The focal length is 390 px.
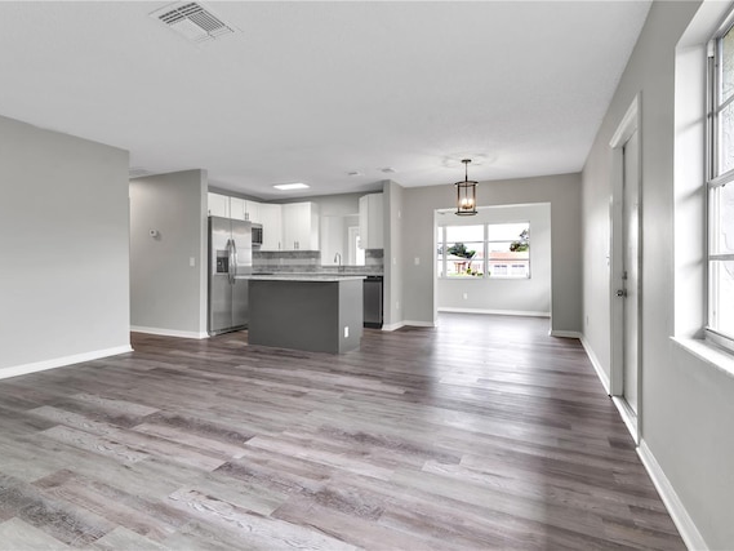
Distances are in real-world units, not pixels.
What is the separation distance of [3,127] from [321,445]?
4233 mm

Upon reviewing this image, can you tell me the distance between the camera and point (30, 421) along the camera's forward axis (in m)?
2.67

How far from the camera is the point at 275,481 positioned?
6.32 ft

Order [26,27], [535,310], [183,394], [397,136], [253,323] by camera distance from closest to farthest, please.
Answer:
1. [26,27]
2. [183,394]
3. [397,136]
4. [253,323]
5. [535,310]

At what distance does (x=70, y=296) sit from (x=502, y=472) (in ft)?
15.1

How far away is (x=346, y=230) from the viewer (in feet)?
29.4

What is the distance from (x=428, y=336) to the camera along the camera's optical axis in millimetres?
6059

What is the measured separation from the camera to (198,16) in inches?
87.8

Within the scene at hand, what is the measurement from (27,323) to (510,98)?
198 inches

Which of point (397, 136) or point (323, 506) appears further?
point (397, 136)

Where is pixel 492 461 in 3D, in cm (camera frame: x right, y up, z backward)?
(68, -101, -213)

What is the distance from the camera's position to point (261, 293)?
533cm

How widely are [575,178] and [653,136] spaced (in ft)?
14.6

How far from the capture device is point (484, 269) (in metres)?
9.07

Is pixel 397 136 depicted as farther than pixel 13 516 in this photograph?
Yes

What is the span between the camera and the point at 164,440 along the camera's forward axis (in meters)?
2.37

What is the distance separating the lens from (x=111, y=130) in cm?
412

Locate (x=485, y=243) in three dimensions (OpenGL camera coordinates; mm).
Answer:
(2742, 742, -9084)

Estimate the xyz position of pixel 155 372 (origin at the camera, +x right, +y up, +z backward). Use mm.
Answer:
(-2137, -979, -3956)

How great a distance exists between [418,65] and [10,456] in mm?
3480

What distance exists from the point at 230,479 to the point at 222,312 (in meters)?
4.55

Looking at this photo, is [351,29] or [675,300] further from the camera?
[351,29]

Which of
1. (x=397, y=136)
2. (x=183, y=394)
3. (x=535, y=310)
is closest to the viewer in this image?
(x=183, y=394)
